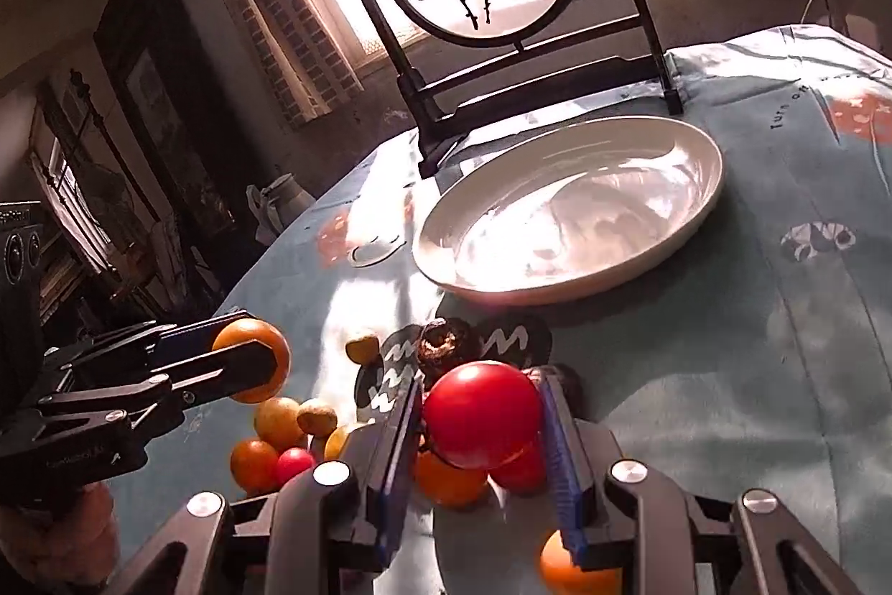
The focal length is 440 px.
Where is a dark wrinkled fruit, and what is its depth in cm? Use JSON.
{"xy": [442, 345], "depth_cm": 27.5}
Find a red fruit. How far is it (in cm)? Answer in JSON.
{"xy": [485, 414], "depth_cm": 10.9}
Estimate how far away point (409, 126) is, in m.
1.245
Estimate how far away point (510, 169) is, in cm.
44.0
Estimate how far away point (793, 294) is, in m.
0.193
